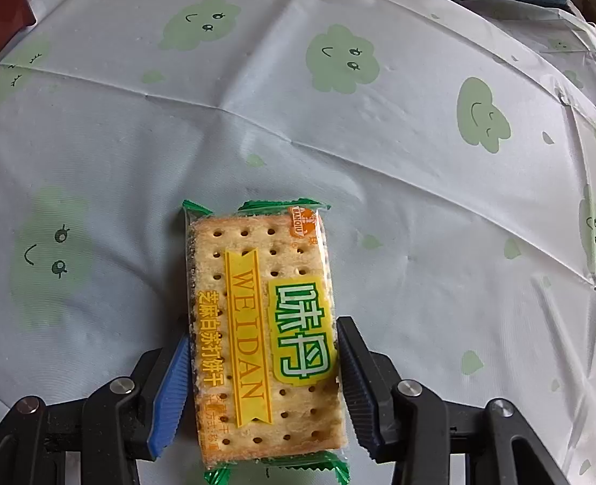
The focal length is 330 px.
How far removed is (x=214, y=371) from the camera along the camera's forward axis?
9.7 cm

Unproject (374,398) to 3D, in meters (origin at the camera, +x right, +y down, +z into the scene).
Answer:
(0.020, 0.039, 0.076)

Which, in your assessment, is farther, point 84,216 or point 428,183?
point 428,183

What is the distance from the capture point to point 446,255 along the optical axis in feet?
0.471

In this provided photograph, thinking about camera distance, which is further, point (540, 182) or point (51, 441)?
point (540, 182)

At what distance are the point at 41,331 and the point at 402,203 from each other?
6.68 inches

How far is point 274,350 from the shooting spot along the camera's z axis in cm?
10.1

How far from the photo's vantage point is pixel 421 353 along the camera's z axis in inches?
4.99

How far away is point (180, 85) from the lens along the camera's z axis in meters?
0.151

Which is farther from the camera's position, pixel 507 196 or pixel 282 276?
pixel 507 196

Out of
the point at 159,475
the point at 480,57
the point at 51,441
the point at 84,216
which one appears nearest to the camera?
the point at 51,441

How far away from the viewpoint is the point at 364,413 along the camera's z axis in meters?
0.079

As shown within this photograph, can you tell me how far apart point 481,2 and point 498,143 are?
63.9cm

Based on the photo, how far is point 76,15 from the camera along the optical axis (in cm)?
16.0

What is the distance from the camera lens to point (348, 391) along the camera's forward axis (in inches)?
3.72

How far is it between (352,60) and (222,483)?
219 mm

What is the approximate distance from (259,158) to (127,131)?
6.7 cm

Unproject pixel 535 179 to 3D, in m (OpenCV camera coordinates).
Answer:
(0.156, -0.039, 0.171)

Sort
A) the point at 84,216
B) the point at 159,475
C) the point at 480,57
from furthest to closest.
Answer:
the point at 480,57
the point at 84,216
the point at 159,475

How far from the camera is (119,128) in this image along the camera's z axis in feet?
0.450

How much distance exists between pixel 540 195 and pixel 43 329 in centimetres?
27.6

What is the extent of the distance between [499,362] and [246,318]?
122mm

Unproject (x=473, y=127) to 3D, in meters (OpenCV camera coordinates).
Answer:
(0.110, -0.069, 0.175)
